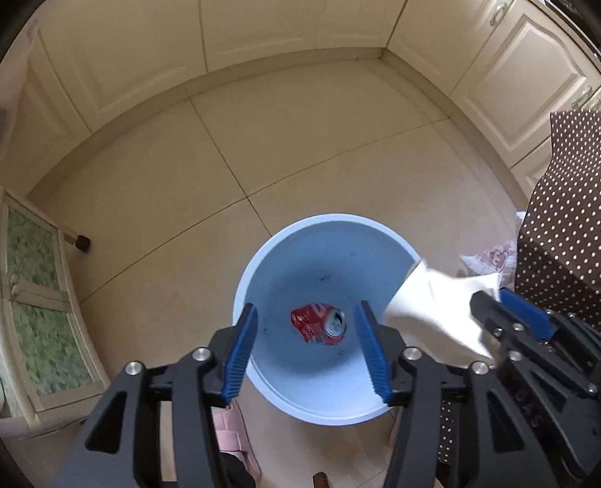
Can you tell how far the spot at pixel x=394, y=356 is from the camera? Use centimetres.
8.0

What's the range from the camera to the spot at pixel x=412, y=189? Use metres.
0.649

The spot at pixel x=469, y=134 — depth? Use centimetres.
77.1

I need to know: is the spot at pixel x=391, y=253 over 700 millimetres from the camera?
no

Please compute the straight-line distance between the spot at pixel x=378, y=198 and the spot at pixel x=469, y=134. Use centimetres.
65.5

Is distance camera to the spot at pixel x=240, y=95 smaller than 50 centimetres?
no

